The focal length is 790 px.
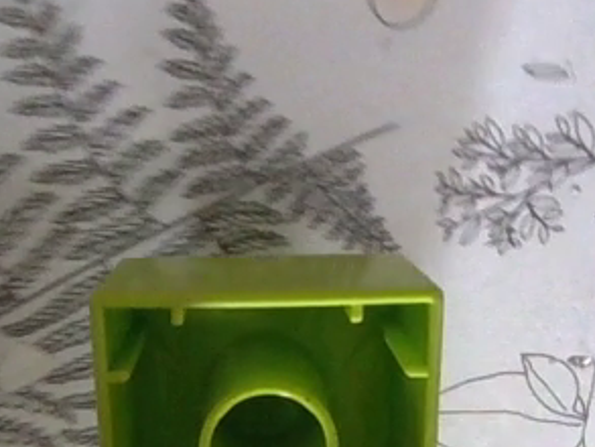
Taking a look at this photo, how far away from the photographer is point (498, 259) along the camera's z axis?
0.108 metres

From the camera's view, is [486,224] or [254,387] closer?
[254,387]

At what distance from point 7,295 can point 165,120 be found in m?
0.030

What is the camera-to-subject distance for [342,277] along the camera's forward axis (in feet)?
0.251

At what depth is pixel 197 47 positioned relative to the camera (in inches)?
3.90

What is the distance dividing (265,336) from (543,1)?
58 millimetres

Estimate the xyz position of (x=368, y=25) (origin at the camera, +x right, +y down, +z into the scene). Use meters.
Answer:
(0.009, -0.025, 0.102)

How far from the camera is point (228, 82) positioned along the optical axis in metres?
0.100

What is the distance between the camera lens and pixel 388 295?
2.73 inches

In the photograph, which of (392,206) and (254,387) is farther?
(392,206)

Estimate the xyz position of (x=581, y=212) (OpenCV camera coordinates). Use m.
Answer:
(0.038, -0.001, 0.109)

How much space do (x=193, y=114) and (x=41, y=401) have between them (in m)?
0.042

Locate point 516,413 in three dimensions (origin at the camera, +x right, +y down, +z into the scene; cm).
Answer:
(3.1, 2.7, 11.0)

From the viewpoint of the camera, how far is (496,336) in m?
0.109

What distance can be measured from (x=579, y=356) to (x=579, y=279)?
1.1cm

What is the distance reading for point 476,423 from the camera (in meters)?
0.110

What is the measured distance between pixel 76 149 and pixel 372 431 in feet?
0.163

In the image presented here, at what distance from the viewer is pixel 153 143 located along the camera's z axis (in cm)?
9.9

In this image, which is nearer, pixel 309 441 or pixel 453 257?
pixel 309 441

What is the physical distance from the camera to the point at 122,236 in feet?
0.328

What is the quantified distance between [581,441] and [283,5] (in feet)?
0.239
